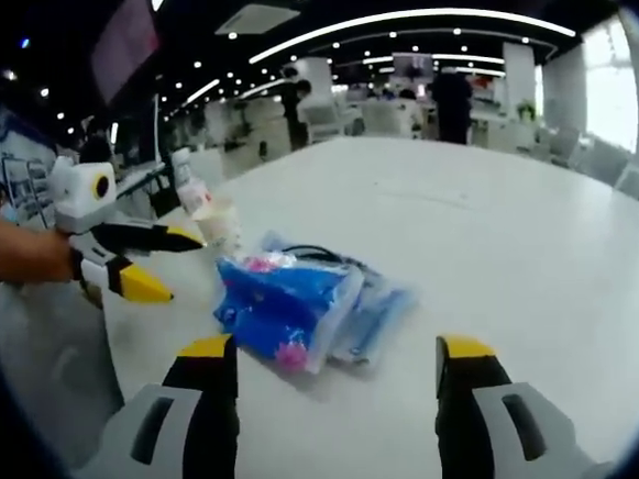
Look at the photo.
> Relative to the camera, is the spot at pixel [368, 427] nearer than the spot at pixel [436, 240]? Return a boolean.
True
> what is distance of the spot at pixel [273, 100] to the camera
Roughly 4904 mm
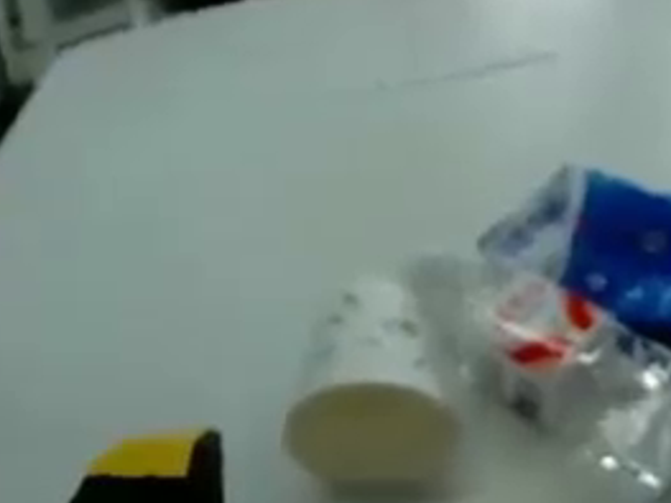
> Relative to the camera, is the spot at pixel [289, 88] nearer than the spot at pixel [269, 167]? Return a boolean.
False
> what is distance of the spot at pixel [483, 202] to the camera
Roughly 383 mm
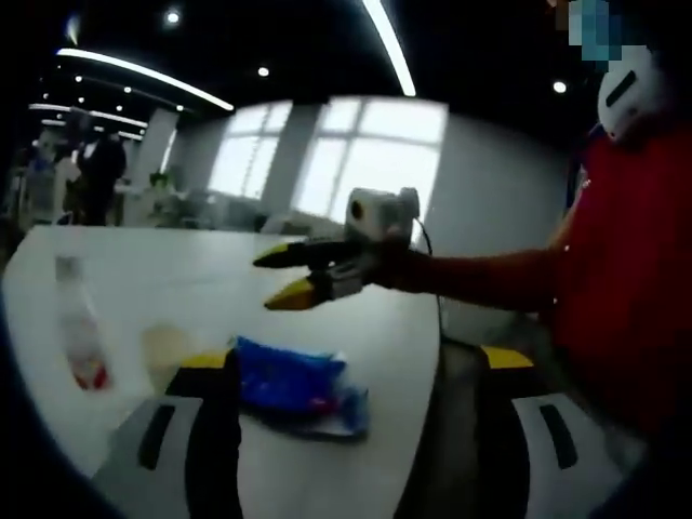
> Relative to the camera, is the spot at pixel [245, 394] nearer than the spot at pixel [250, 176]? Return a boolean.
True
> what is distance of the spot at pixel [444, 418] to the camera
Roughly 262 mm
